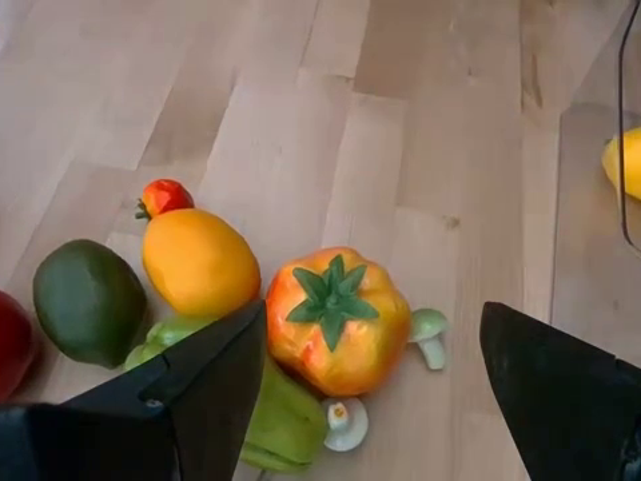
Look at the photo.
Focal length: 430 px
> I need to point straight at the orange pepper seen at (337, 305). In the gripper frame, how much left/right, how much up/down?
1.1 centimeters to the left / 4.7 centimeters down.
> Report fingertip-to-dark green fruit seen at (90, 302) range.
18.4 centimeters.
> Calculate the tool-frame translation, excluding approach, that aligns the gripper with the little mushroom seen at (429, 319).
4.3 centimeters to the right / 7.4 centimeters down.
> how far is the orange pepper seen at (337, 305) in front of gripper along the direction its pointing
9.7 centimeters.
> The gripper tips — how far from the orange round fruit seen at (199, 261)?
14.8 centimeters.
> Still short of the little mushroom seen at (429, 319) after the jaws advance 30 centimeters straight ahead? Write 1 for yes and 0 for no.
0
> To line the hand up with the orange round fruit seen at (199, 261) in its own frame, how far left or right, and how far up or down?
8.5 centimeters to the left / 3.2 centimeters down.
